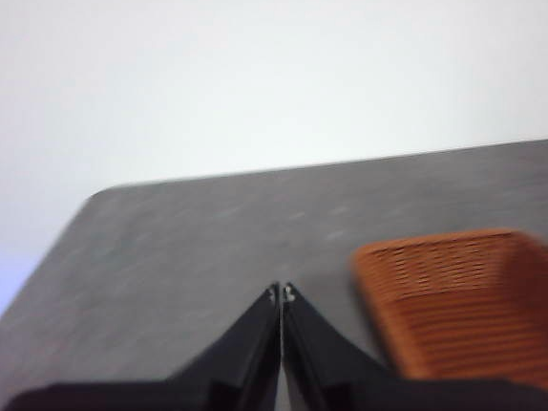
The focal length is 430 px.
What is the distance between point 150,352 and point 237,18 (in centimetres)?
52.3

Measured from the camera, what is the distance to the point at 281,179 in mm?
788

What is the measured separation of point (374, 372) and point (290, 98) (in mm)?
721

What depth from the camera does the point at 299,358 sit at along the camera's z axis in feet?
0.304

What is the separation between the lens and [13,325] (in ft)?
1.634

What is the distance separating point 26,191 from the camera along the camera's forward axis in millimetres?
793

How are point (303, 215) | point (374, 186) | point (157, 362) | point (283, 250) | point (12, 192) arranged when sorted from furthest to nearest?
point (12, 192)
point (374, 186)
point (303, 215)
point (283, 250)
point (157, 362)

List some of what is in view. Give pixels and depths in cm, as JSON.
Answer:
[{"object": "basket", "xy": [465, 304], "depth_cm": 43.7}]

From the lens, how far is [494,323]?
40.8 cm

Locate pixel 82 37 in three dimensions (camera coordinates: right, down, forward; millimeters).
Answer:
(-300, -263, 692)

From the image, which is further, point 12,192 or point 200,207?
point 12,192

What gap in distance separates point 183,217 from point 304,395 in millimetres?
628

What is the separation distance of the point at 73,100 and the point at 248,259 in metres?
0.424

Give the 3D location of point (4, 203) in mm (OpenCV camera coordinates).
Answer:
(-486, -4, 794)

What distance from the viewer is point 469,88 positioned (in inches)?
30.66

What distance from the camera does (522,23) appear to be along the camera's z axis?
0.729 metres

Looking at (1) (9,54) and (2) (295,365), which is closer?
(2) (295,365)

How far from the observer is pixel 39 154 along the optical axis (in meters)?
0.770
